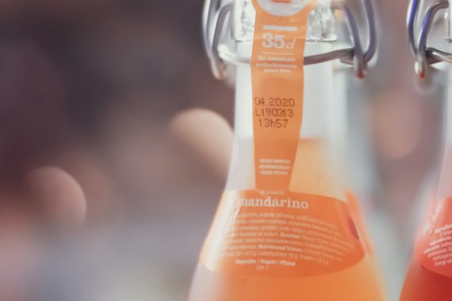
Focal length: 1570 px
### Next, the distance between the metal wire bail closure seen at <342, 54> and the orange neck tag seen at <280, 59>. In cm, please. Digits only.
2.7

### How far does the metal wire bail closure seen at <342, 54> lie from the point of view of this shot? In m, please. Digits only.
0.501

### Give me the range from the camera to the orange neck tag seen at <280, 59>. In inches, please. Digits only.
18.9

